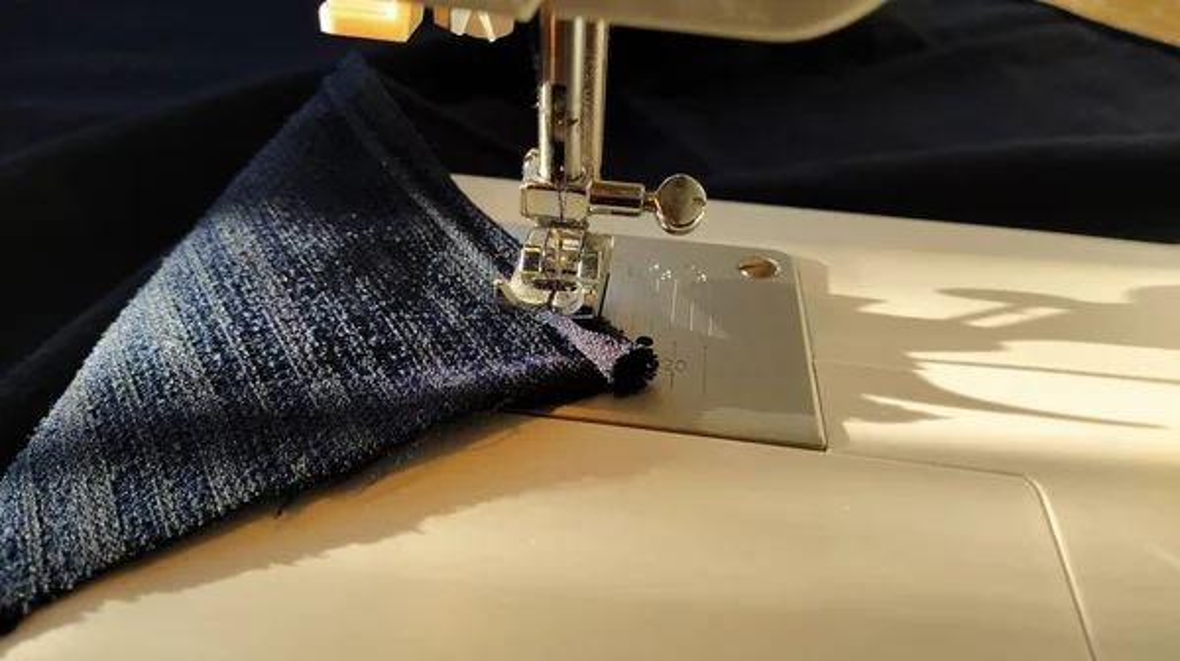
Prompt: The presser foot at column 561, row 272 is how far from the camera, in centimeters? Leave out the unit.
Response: 37.5

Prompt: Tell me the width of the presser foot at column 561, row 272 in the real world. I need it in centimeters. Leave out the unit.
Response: 1.9

